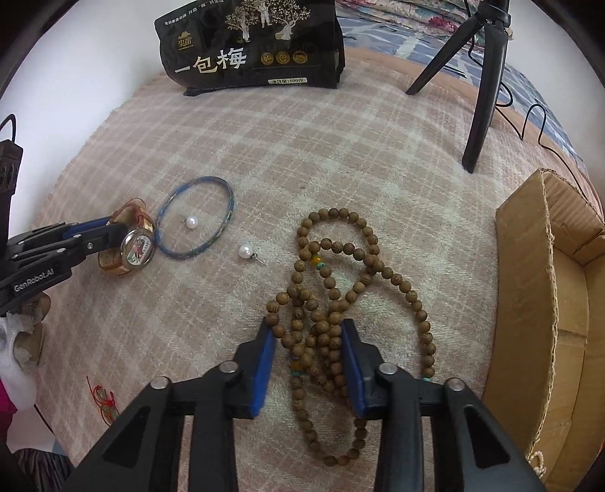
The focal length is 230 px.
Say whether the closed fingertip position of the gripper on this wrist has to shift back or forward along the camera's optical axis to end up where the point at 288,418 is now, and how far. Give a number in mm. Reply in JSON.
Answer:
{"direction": "back", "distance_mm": 25}

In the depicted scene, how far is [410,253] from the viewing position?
132 millimetres

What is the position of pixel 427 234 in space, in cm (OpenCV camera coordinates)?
(8.1, -1.9, 13.6)

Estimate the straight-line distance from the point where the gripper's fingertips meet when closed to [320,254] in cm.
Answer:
4.3

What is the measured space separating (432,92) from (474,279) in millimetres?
257

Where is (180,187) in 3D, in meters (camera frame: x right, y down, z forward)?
(-0.102, -0.063, 0.167)

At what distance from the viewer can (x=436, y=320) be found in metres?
0.12

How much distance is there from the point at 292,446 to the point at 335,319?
76 mm

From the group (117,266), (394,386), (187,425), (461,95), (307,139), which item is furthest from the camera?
(461,95)

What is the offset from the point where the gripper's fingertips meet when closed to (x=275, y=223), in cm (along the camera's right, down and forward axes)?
(-1.9, -6.2, 1.7)

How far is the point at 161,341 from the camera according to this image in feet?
0.41

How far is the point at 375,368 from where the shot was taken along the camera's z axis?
0.250 feet

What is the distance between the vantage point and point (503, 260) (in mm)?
112

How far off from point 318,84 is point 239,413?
0.969ft

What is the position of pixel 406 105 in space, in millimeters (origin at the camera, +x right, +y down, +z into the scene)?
(112, -172, 193)

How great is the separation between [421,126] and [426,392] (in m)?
0.23

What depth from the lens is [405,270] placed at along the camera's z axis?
0.421ft

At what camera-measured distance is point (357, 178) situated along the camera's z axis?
0.15 metres

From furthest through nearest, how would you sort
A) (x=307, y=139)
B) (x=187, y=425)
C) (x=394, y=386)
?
1. (x=307, y=139)
2. (x=187, y=425)
3. (x=394, y=386)

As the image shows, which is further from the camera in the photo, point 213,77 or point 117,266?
point 213,77

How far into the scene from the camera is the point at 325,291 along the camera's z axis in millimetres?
125

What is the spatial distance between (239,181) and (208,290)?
0.08m

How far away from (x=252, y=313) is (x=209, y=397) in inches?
2.65

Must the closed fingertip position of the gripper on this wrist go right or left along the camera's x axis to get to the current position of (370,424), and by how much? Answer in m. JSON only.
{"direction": "right", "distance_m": 0.035}

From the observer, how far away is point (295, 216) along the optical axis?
0.15m

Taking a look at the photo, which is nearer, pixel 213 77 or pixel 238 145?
pixel 238 145

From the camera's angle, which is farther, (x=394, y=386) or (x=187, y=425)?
(x=187, y=425)
